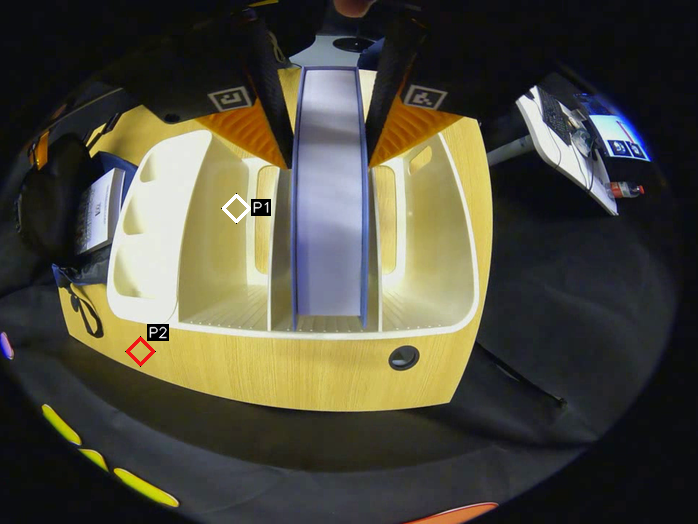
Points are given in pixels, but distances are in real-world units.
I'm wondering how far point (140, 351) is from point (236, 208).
443 mm.
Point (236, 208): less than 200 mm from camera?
Nope.
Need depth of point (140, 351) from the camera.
313 mm.
